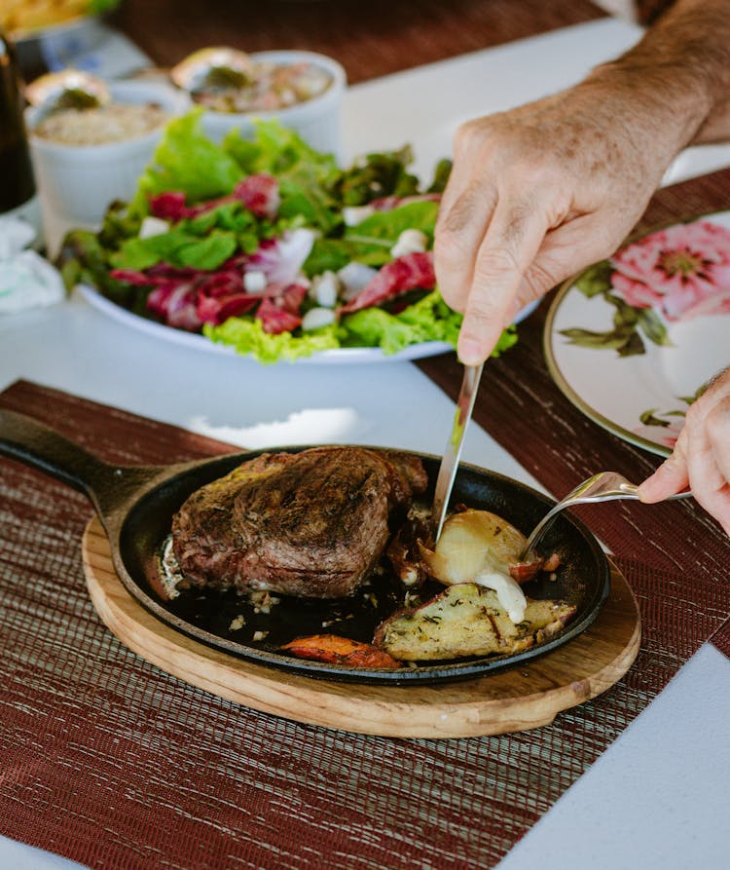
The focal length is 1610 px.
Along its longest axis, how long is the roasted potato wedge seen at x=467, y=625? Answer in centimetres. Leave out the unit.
8.6
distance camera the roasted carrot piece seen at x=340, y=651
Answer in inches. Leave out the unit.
27.2
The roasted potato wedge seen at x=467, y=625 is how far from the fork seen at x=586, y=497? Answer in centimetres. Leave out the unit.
8.5
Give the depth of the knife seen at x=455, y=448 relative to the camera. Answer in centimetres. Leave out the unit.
74.6
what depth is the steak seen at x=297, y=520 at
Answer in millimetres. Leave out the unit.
720
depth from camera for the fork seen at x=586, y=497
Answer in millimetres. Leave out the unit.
725
